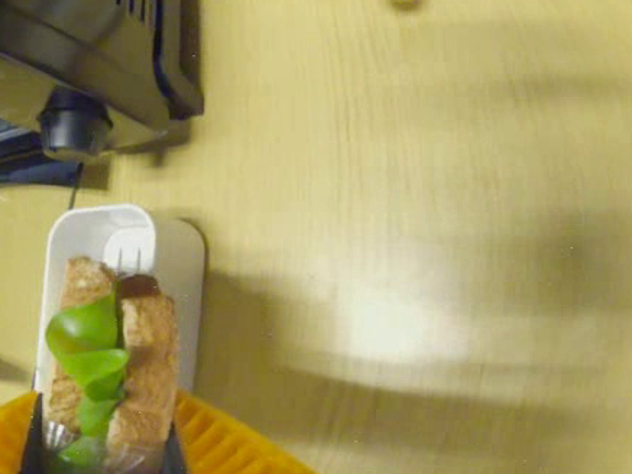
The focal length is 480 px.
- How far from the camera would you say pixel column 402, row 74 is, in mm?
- Roughly 204 millimetres.
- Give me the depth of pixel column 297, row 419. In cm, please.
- Roughly 18.5 centimetres.
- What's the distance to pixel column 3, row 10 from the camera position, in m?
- Roughly 0.117 metres.
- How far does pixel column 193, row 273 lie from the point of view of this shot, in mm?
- Roughly 196 millimetres.
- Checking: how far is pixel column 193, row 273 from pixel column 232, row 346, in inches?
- Roughly 1.6 inches.
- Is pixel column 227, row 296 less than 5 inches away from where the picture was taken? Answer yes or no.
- No.
